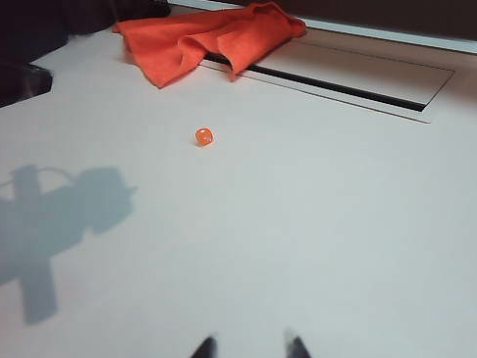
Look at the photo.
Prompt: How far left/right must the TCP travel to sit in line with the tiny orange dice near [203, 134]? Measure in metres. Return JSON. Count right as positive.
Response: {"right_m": -0.082}

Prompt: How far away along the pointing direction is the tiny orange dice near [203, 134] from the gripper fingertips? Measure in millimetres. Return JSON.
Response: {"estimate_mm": 303}

